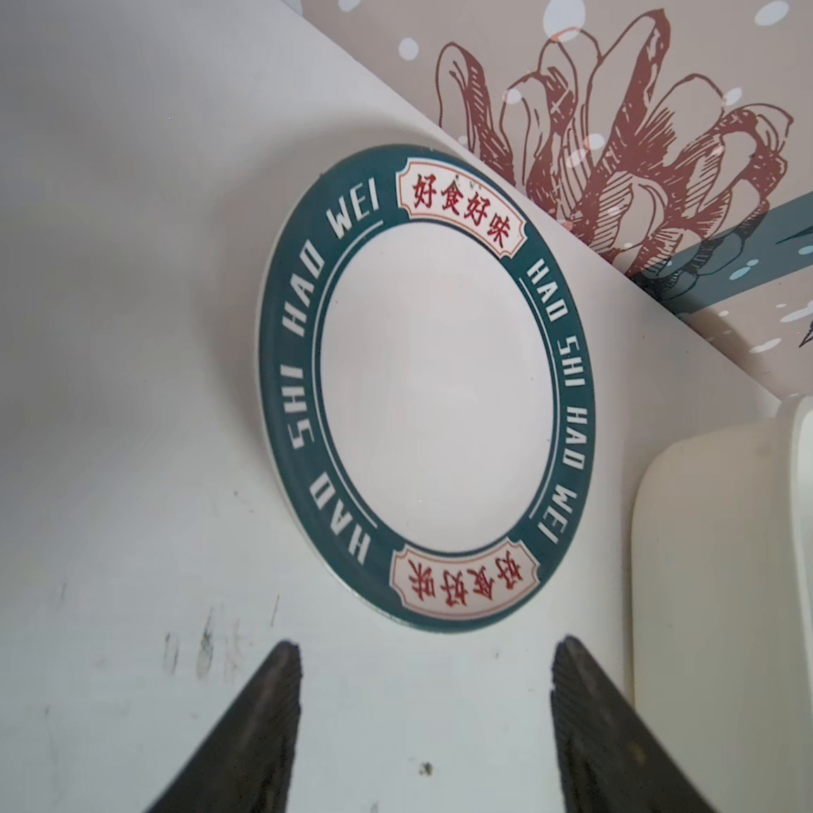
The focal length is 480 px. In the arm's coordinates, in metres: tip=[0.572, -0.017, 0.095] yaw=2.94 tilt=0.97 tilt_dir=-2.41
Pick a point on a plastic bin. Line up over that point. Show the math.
Plastic bin: at (776, 599)
Spot straight below the gripper: (272, 610)
Gap right in the image ≈ 0.187 m
Gap up in the image ≈ -0.006 m, after correcting for the viewing angle (in raw pixels, the point is above the landing spot)
Image right, in the arm's axes = (cos(yaw), sin(yaw)) = (cos(2.94), sin(2.94)) = (-0.980, 0.200)
Image up, in the arm's axes = (-sin(yaw), cos(yaw)) = (-0.200, -0.980)
Move = gap right · image right + gap up · image up = 0.187 · (-0.980, 0.200) + (-0.006) · (-0.200, -0.980) = (-0.182, 0.043) m
New position = tip + move = (0.572, -0.017) + (-0.182, 0.043) = (0.390, 0.026) m
Distance to move = √((-0.182)² + 0.043²) = 0.187 m
Lined up before moving (within 0.02 m)? 0.187 ≥ 0.02, so no
